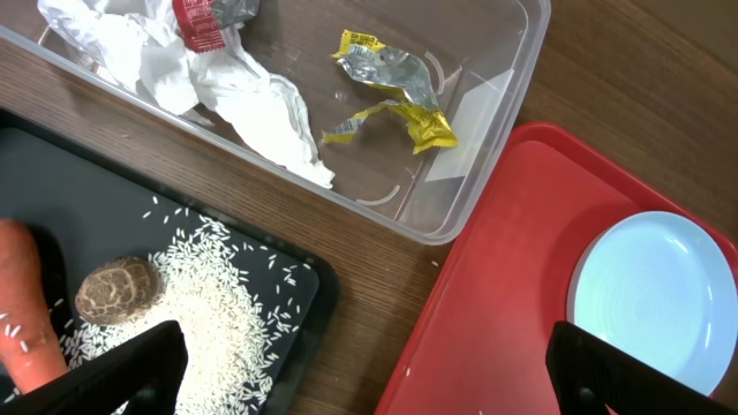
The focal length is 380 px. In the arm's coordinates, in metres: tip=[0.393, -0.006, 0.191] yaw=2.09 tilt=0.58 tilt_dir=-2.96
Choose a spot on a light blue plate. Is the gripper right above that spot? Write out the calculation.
Light blue plate: at (652, 288)
Going straight down, the gripper lands at: (311, 274)
Gap right in the image ≈ 0.324 m
Gap up in the image ≈ -0.016 m
Image right, in the arm's axes = (cos(yaw), sin(yaw)) = (cos(2.09), sin(2.09)) = (-0.496, 0.868)
Image up, in the arm's axes = (-sin(yaw), cos(yaw)) = (-0.868, -0.496)
Move = gap right * image right + gap up * image up = 0.324 * (-0.496, 0.868) + (-0.016) * (-0.868, -0.496) = (-0.147, 0.289) m
New position = tip + move = (0.393, -0.006) + (-0.147, 0.289) = (0.246, 0.283) m
Distance to move = sqrt((-0.147)^2 + 0.289^2) = 0.324 m
Lined up (within 0.02 m)? 0.324 >= 0.02, so no
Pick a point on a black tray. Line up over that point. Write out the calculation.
Black tray: at (81, 197)
Going straight down, the gripper lands at: (311, 274)
Gap right in the image ≈ -0.161 m
Gap up in the image ≈ 0.054 m
Image right, in the arm's axes = (cos(yaw), sin(yaw)) = (cos(2.09), sin(2.09)) = (-0.496, 0.868)
Image up, in the arm's axes = (-sin(yaw), cos(yaw)) = (-0.868, -0.496)
Move = gap right * image right + gap up * image up = -0.161 * (-0.496, 0.868) + 0.054 * (-0.868, -0.496) = (0.033, -0.167) m
New position = tip + move = (0.393, -0.006) + (0.033, -0.167) = (0.426, -0.173) m
Distance to move = sqrt(0.033^2 + (-0.167)^2) = 0.170 m
Lined up before moving (within 0.02 m)? 0.170 >= 0.02, so no
